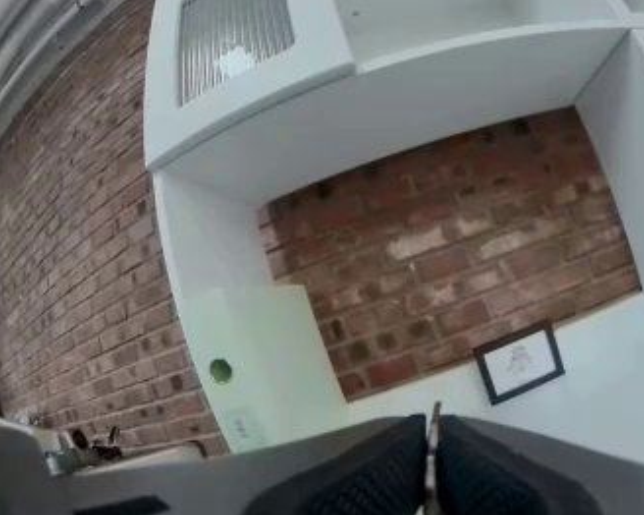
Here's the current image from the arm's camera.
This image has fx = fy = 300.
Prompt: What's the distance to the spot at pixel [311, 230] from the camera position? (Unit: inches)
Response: 26.1 inches

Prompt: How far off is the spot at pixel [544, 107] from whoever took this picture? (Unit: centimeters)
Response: 43.6 centimeters

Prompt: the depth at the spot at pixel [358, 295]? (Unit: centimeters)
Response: 62.0 centimeters

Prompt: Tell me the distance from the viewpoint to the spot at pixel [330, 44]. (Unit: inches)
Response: 12.6 inches

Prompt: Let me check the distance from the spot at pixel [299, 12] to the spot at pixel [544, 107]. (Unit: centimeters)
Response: 47.2 centimeters

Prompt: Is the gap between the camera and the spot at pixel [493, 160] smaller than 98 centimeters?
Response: yep

